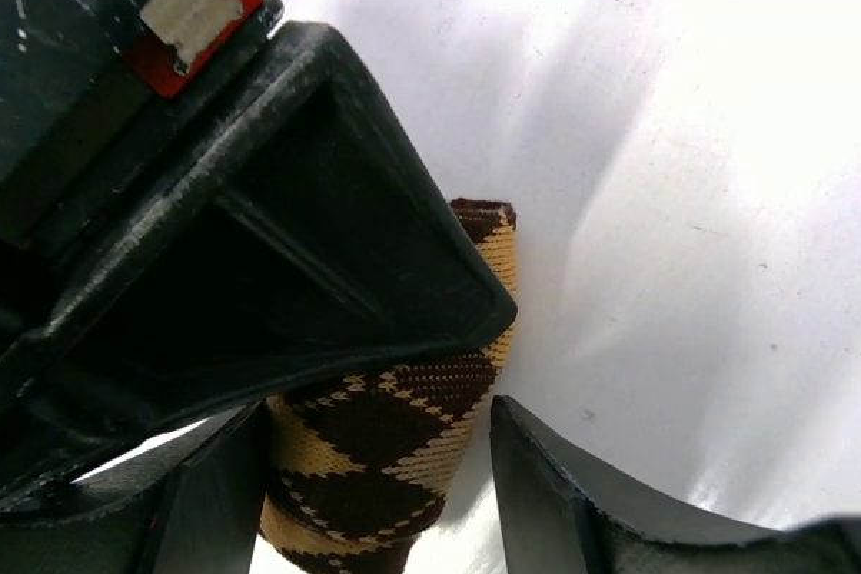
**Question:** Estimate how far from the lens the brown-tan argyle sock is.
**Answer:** approximately 12.3 cm

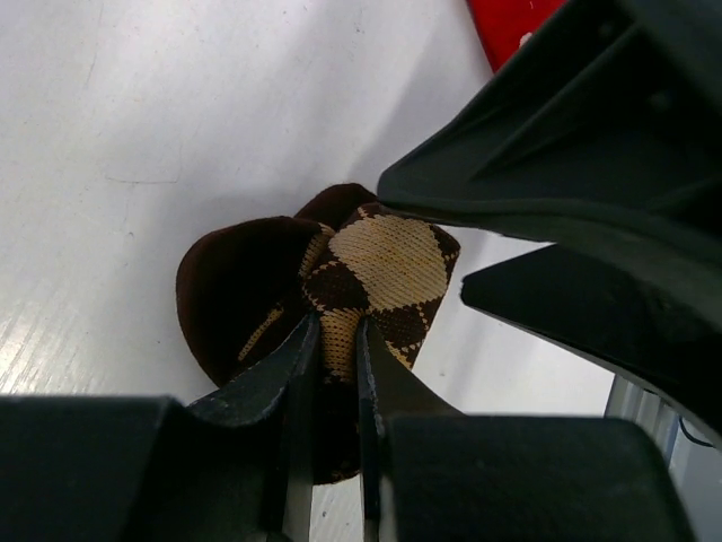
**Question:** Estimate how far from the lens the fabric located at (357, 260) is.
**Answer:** approximately 14.1 cm

